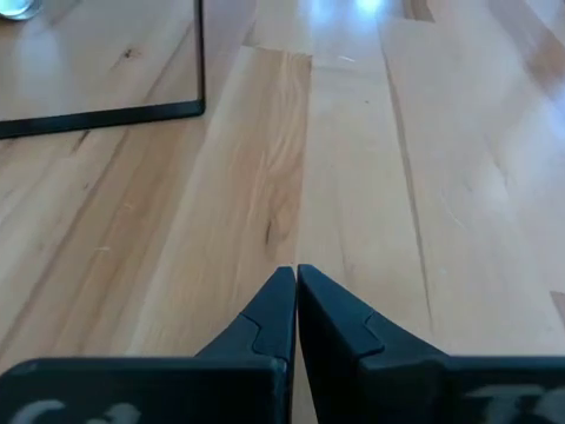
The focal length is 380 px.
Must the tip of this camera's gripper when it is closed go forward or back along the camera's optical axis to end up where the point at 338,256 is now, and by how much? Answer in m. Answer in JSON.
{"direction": "forward", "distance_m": 0.023}

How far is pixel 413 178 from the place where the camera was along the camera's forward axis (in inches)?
6.54

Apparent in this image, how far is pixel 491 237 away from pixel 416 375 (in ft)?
0.406

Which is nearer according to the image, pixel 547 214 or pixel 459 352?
pixel 459 352

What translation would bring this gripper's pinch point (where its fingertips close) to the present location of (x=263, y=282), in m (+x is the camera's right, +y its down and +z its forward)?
(-0.010, 0.002, 0.012)

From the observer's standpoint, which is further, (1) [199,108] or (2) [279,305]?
(1) [199,108]

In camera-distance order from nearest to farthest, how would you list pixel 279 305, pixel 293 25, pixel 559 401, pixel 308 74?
pixel 559 401, pixel 279 305, pixel 308 74, pixel 293 25

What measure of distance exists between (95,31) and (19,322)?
0.188 meters

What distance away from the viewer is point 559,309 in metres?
0.130

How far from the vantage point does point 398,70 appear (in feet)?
0.761

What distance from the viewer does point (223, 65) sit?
0.212 meters

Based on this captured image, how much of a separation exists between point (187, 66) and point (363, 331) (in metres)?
0.184

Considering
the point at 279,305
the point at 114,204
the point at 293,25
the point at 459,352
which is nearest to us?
the point at 279,305

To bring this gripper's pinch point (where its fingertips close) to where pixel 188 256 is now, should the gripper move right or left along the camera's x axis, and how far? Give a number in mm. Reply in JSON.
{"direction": "left", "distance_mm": 34}

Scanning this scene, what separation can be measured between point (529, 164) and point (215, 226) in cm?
14.9

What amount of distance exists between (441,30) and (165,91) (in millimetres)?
207

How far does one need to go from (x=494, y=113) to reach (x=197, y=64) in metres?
0.163

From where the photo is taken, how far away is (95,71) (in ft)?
0.633

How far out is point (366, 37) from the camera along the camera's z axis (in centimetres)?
25.9

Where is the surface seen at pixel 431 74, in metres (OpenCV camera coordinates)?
(0.088, -0.081, 0.232)

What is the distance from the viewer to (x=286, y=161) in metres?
0.163

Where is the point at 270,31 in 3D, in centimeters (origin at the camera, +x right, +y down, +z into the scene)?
(-0.8, -11.7, 24.8)

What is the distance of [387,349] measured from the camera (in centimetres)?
6.2

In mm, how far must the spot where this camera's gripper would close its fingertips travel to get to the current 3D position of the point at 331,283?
18

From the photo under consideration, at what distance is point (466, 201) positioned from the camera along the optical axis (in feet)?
0.525

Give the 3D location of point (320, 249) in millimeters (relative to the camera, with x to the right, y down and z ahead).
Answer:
(13, 13, 134)

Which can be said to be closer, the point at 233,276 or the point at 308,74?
the point at 233,276
